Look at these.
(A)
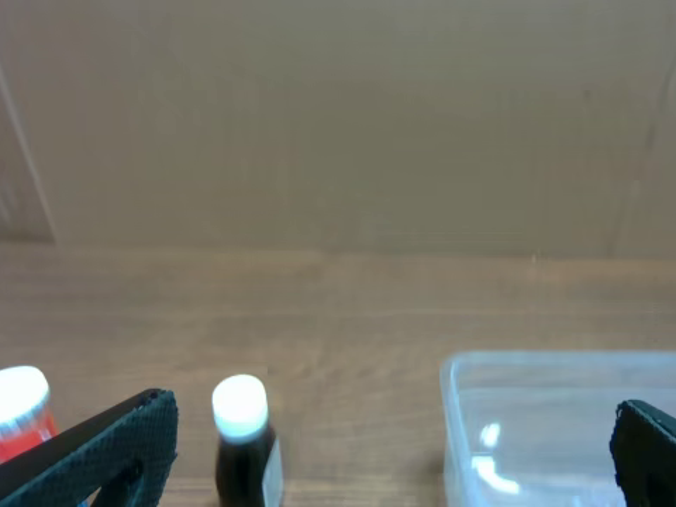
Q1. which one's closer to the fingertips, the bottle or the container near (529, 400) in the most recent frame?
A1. the bottle

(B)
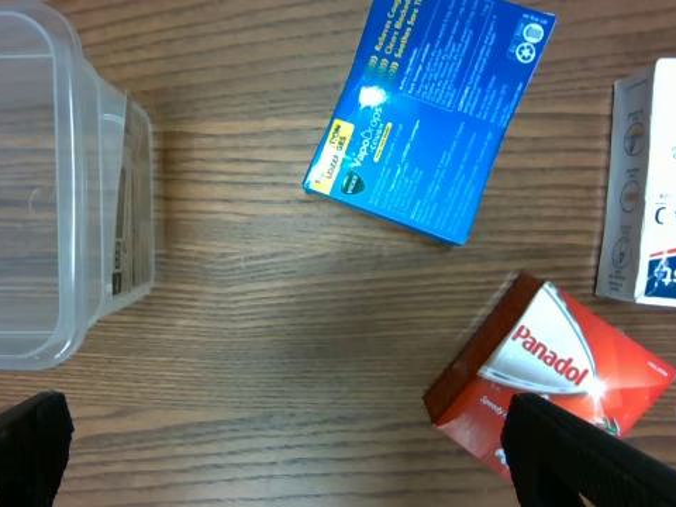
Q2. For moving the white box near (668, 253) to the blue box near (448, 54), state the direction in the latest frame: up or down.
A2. up

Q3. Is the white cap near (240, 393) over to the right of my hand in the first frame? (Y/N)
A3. N

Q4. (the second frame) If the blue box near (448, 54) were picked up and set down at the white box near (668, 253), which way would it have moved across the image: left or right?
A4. right

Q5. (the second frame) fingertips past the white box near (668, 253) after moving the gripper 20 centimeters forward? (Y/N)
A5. Y

